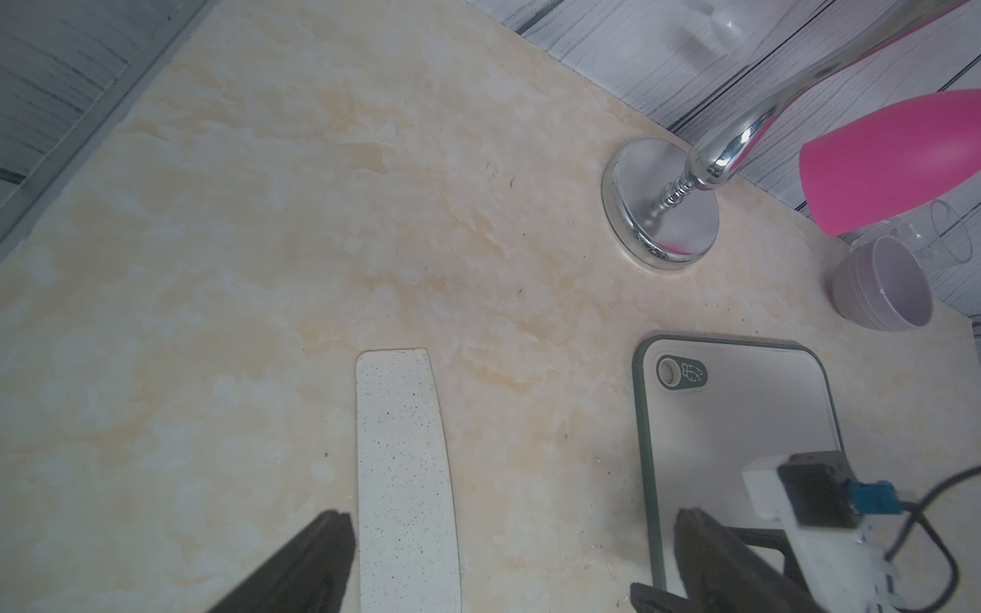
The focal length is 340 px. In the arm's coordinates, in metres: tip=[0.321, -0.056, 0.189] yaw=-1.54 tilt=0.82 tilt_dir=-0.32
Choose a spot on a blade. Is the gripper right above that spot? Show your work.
Blade: pixel (402, 478)
Where the gripper would land: (413, 453)
Offset right in the picture ~ -0.007 m
Offset up in the picture ~ -0.016 m
Picture right, in the arm's axes = (cos(yaw), sin(yaw)) = (cos(-1.54), sin(-1.54)) = (0.031, -1.000)
Picture up, in the arm's axes = (-sin(yaw), cos(yaw)) = (1.000, 0.031)
Move = offset right * picture right + offset up * picture up = -0.007 * (0.031, -1.000) + (-0.016) * (1.000, 0.031) = (-0.016, 0.007) m
New position = tip + move = (0.321, -0.056) + (-0.016, 0.007) = (0.305, -0.049) m
Length of the move = sqrt((-0.016)**2 + 0.007**2) = 0.017 m
Lined up (within 0.02 m)? 0.017 < 0.02, so yes
